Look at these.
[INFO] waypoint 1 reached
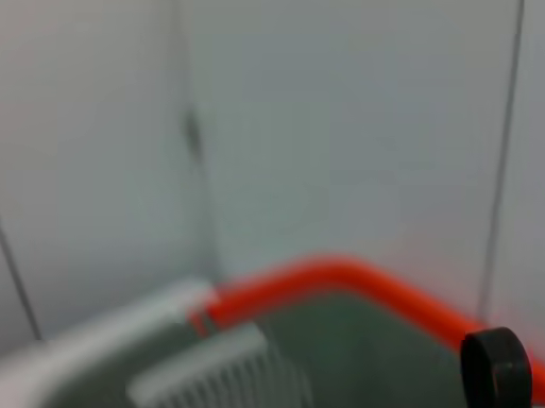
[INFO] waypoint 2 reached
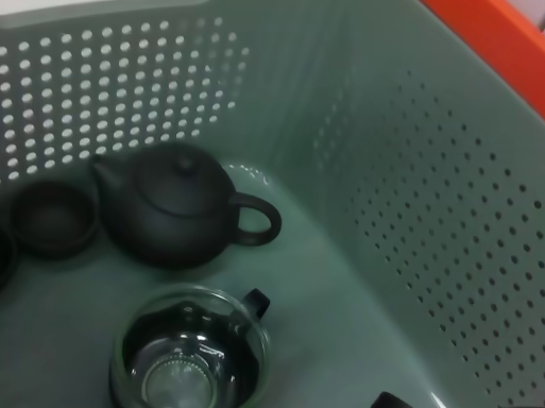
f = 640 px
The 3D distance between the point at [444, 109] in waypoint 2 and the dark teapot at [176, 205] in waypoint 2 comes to 5.9 in.
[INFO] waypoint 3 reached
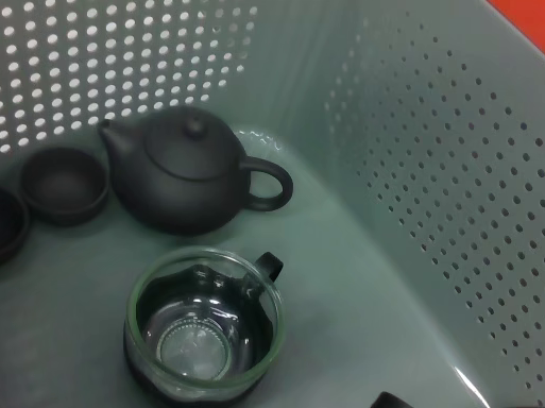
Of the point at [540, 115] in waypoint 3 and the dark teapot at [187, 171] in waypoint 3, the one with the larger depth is the dark teapot at [187, 171] in waypoint 3.
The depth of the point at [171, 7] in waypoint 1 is 26.4 in.
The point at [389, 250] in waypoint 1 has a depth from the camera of 20.0 in.
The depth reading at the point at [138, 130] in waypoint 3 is 14.6 in.
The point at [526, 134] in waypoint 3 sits 11.8 in from the camera.
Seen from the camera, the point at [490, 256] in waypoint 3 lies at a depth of 13.4 in.
